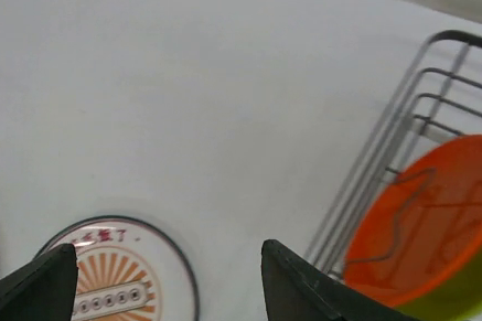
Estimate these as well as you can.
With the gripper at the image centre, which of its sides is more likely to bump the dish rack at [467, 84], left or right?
Right.
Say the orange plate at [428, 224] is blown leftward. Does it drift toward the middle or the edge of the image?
The middle.
